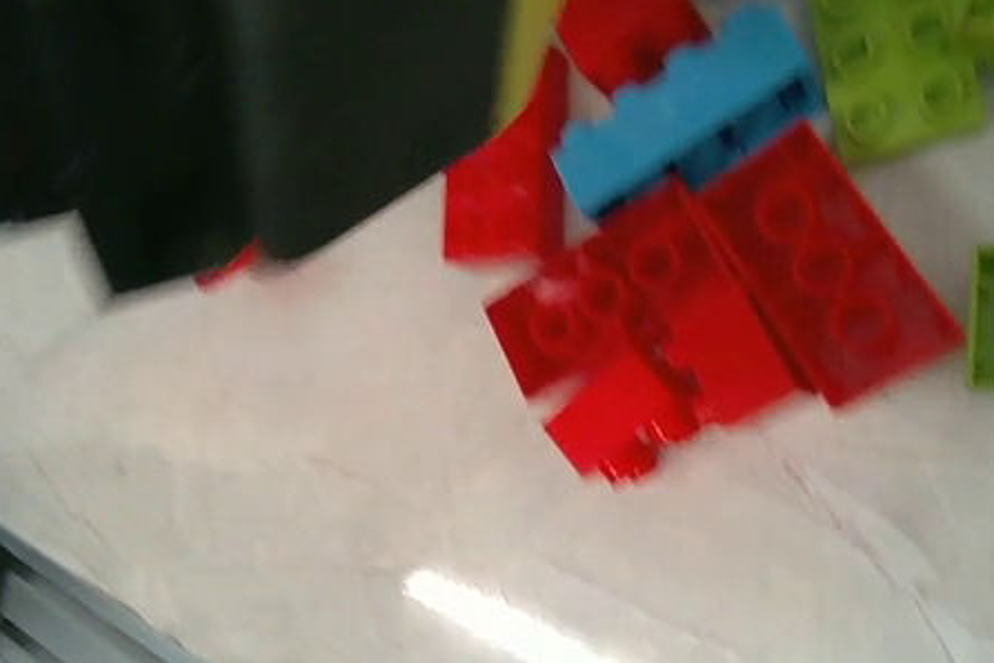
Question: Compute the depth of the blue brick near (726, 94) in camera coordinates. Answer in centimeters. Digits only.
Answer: 20.8

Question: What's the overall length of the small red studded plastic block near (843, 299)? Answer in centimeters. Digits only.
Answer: 6.2

